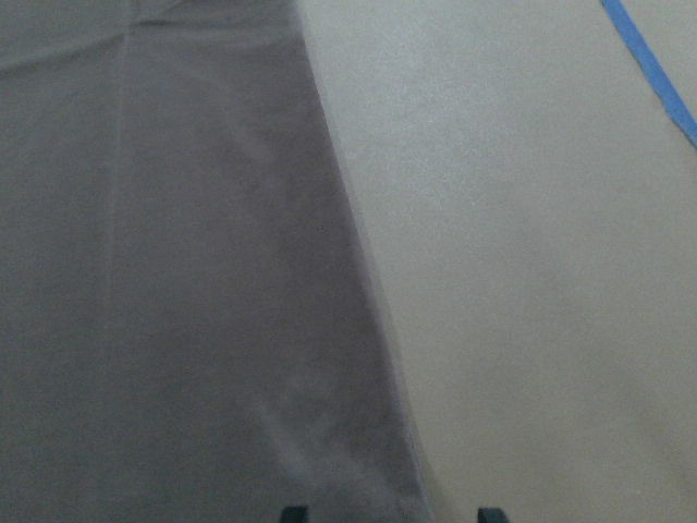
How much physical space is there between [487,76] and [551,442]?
0.188 metres

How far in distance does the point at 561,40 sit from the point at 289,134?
0.519 feet

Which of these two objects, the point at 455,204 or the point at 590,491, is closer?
the point at 590,491

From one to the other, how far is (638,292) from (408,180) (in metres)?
0.117

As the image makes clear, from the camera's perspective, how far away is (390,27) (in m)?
0.297

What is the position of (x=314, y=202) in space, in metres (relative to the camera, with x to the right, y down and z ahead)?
(-0.018, -0.029, 0.256)

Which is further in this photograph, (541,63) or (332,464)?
(541,63)

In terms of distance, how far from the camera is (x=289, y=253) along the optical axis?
249 mm

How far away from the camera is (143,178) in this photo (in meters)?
0.279

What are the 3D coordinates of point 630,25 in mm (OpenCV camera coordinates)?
(153, -127, 272)

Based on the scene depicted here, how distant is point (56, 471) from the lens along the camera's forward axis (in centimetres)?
22.5

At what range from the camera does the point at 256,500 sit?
20.9cm

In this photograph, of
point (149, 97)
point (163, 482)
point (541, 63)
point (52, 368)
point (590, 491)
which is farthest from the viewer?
point (149, 97)

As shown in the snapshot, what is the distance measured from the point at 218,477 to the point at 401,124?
0.194 m

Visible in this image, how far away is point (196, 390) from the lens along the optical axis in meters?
0.230

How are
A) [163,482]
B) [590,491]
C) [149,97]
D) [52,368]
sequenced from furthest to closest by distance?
[149,97] > [52,368] > [163,482] > [590,491]

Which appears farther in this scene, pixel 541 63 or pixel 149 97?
pixel 149 97

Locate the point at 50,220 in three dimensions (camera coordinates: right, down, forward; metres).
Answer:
(-0.164, -0.022, 0.276)

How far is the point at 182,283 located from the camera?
0.251 m

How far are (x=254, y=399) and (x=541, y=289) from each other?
0.453ft

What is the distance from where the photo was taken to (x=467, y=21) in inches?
11.44

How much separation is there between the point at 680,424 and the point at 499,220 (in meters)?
0.111

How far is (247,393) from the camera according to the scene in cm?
22.6
